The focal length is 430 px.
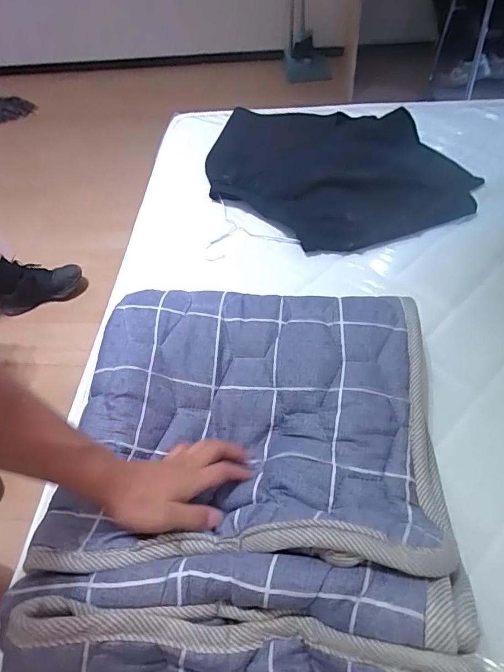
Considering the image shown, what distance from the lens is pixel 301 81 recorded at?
212.1 cm

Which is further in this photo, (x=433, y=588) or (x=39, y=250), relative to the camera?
(x=39, y=250)

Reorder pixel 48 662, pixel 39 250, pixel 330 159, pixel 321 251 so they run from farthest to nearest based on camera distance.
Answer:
pixel 39 250 > pixel 330 159 > pixel 321 251 > pixel 48 662

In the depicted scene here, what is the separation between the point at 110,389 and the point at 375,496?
0.334m

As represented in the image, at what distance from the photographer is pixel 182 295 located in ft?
2.040

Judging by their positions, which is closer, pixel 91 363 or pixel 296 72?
pixel 91 363

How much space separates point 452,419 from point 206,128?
2.806ft

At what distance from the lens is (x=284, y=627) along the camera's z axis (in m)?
0.399

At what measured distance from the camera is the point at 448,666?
1.089ft

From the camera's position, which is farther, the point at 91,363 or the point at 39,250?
the point at 39,250

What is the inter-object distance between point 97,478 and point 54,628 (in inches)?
4.79

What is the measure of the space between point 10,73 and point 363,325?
263.5cm

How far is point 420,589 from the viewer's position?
363mm

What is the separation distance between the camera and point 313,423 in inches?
20.33

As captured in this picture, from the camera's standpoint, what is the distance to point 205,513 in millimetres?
443

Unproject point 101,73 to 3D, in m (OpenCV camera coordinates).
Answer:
(-0.841, -1.465, 2.391)

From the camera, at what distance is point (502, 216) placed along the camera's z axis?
78.7 centimetres

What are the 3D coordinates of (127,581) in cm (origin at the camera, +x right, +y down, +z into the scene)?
(-11.7, 22.9, 40.0)

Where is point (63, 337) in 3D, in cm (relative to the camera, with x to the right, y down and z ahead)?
(-60.5, 0.4, 137.3)

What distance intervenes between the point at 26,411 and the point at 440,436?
48.1 cm

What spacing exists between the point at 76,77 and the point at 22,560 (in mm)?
2685

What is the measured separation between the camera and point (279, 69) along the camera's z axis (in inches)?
85.32

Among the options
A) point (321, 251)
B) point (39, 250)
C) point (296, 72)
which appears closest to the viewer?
point (321, 251)
